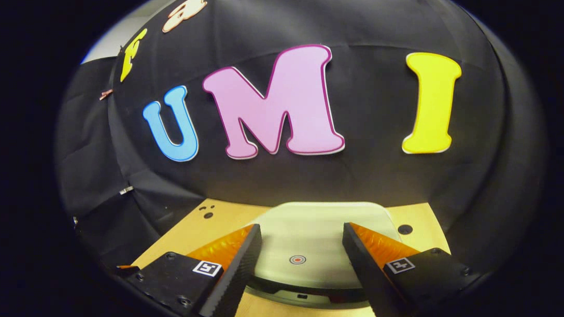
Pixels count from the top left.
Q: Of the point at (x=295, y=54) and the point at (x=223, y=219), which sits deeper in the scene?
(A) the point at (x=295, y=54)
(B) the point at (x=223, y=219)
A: B
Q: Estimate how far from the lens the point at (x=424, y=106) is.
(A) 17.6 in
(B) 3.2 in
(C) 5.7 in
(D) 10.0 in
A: D
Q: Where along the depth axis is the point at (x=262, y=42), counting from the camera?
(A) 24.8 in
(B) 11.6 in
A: B
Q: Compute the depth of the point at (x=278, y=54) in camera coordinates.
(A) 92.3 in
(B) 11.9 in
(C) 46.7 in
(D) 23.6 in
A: B
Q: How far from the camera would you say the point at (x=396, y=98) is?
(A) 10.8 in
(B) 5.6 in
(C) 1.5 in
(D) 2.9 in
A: A
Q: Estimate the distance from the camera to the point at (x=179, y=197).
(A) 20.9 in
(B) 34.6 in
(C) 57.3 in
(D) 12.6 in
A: B
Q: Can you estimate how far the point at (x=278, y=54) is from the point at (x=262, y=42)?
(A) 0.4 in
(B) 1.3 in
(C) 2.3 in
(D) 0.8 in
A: C
